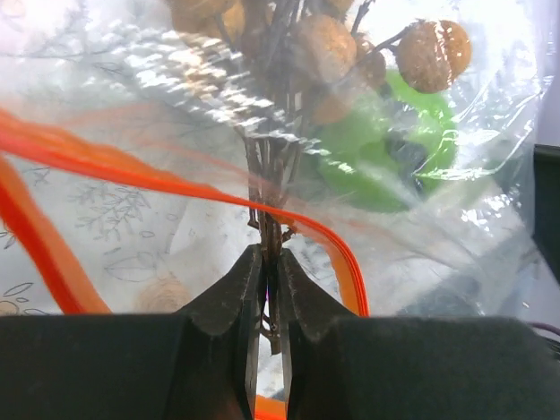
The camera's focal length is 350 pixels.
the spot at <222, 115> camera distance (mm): 195
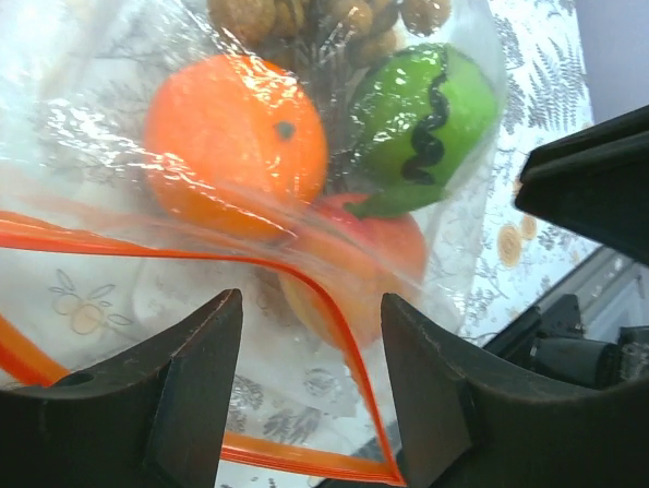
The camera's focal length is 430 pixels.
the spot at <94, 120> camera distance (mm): 179
